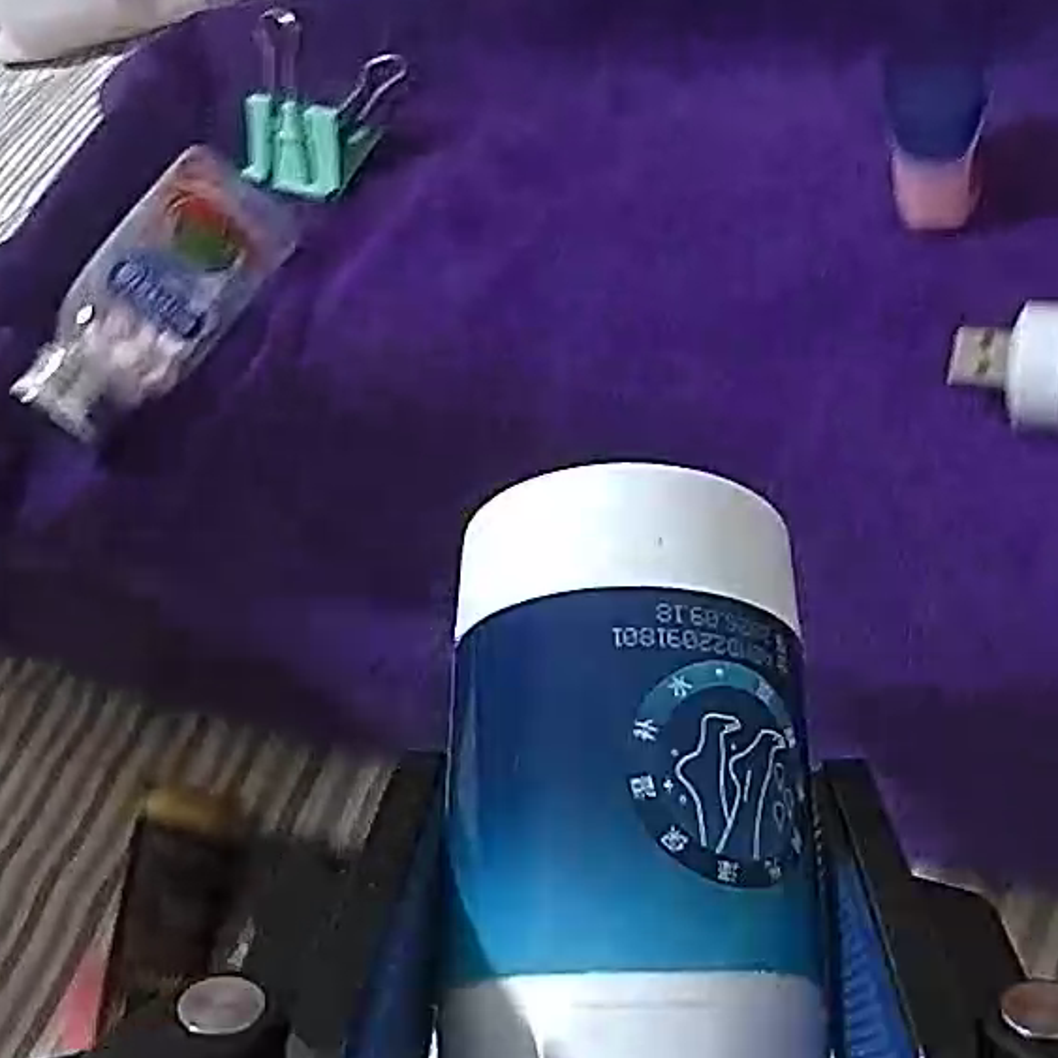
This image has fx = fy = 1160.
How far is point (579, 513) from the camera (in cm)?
10.9
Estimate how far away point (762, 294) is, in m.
0.25
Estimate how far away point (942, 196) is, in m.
0.24
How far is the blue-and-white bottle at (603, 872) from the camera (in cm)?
10.0
